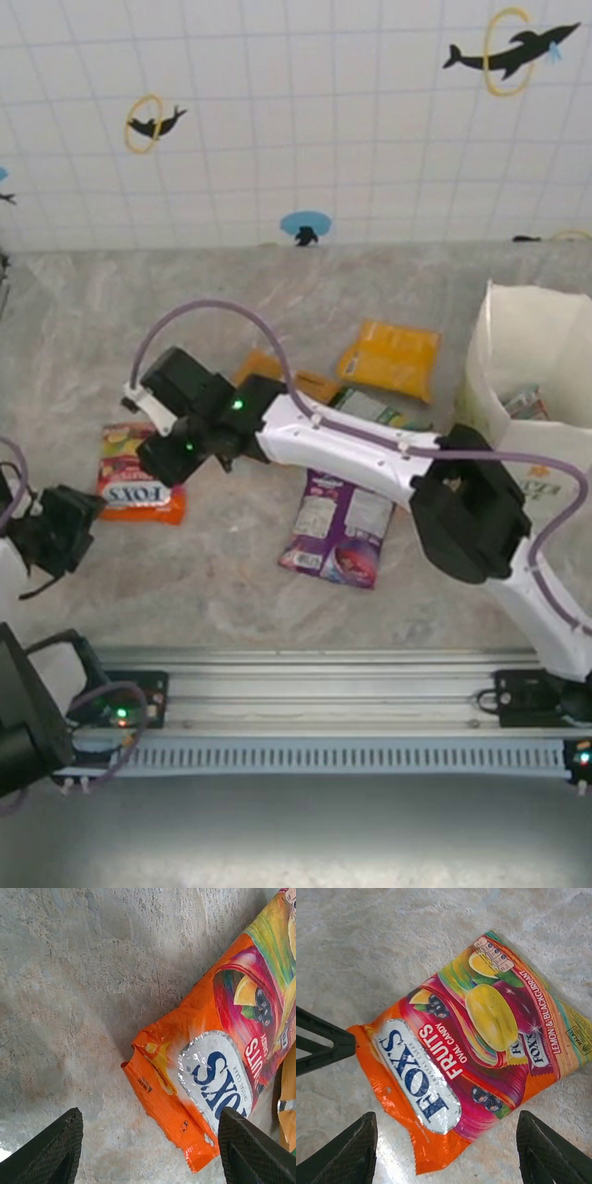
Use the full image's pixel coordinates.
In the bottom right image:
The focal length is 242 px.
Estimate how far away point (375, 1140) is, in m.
0.092
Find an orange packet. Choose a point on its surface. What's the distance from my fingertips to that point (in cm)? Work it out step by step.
Where the fingertips would meet: pixel (447, 1124), depth ≈ 9.5 cm
Orange packet: pixel (471, 1054), depth ≈ 17.7 cm
Forward = object depth − fingertip depth = 17.7 − 9.5 = 8.2 cm
Right of the fingertips ≈ 1.9 cm
Down from the fingertips ≈ -2.1 cm
Straight-line distance = √(forward² + right² + down²) = √(8.2² + 1.9² + (-2.1)²) = 8.7 cm
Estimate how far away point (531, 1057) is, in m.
0.176
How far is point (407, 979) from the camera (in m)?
0.233
